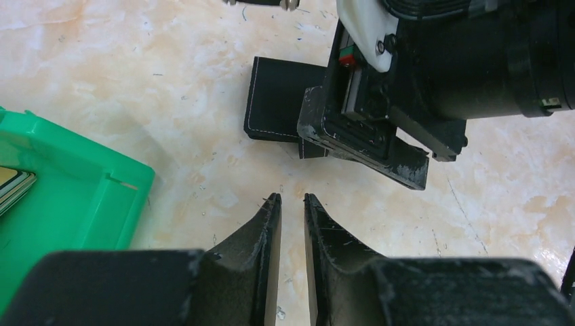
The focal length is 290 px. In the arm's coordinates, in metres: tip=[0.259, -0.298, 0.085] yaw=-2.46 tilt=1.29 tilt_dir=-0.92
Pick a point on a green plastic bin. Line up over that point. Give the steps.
Green plastic bin: at (74, 197)
Going straight down, the gripper lands at: (279, 228)
Error right in the picture ≈ -0.140 m
Error up in the picture ≈ 0.015 m
Picture right, in the arm's axes = (cos(yaw), sin(yaw)) = (cos(-2.46), sin(-2.46)) = (-0.777, -0.630)
Picture up, in the arm's axes = (-sin(yaw), cos(yaw)) = (0.630, -0.777)
Move = error right · picture right + error up · picture up = -0.140 · (-0.777, -0.630) + 0.015 · (0.630, -0.777) = (0.118, 0.077) m
New position = tip + move = (0.259, -0.298) + (0.118, 0.077) = (0.377, -0.221) m
Length of the move = √(0.118² + 0.077²) = 0.141 m
Lined up already (within 0.02 m)? 0.141 ≥ 0.02, so no
